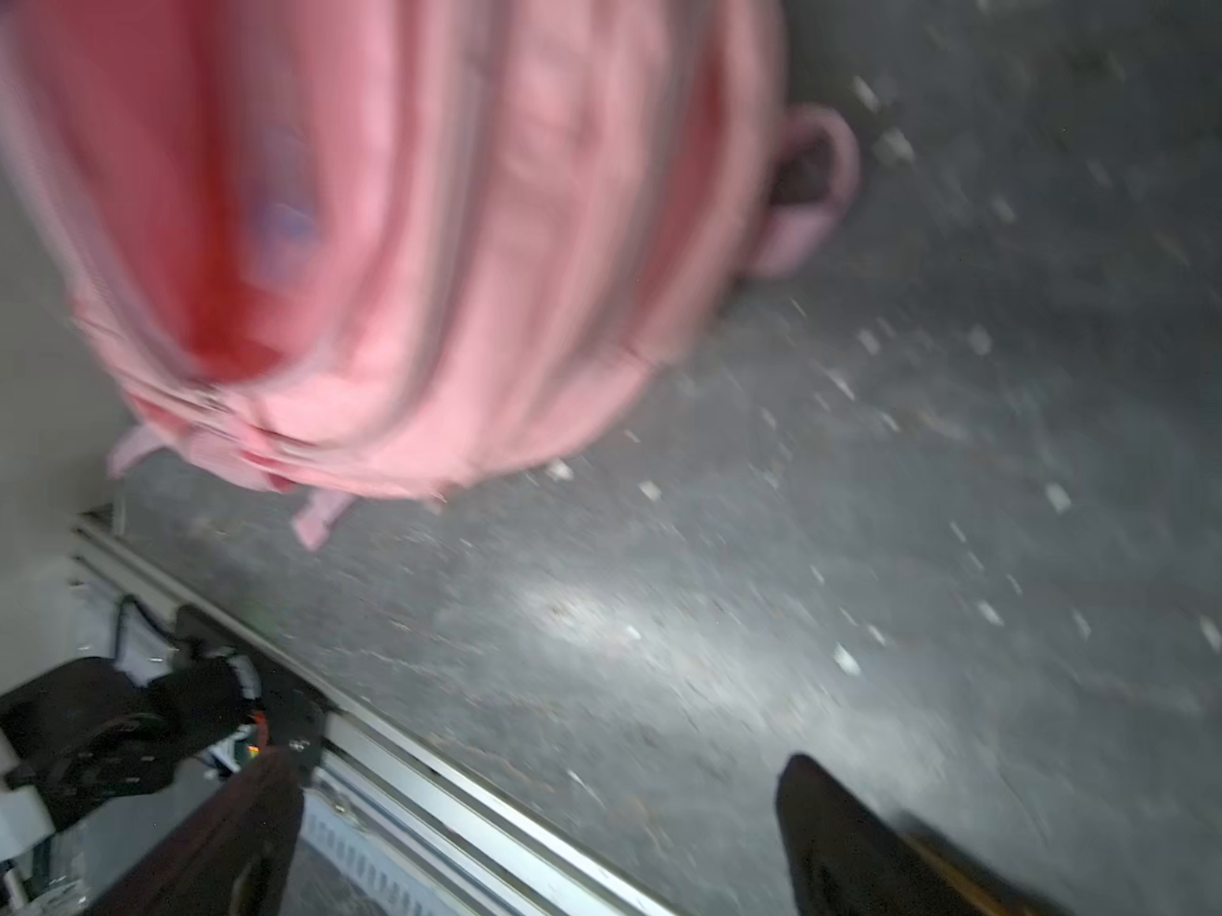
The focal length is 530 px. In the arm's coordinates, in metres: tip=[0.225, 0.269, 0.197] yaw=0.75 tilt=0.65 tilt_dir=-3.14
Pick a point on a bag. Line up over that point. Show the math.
Bag: at (386, 245)
Where the gripper would land: (724, 566)
Gap right in the image ~ -0.091 m
Gap up in the image ~ 0.121 m
Image right, in the arm's axes = (cos(yaw), sin(yaw)) = (cos(0.75), sin(0.75)) = (0.732, 0.682)
Image up, in the arm's axes = (-sin(yaw), cos(yaw)) = (-0.682, 0.732)
Move = gap right * image right + gap up * image up = -0.091 * (0.732, 0.682) + 0.121 * (-0.682, 0.732) = (-0.149, 0.027) m
Target = tip + move = (0.225, 0.269) + (-0.149, 0.027) = (0.076, 0.296) m
Length of the move = sqrt((-0.149)**2 + 0.027**2) = 0.151 m
Already lined up (within 0.02 m)? 0.151 >= 0.02, so no
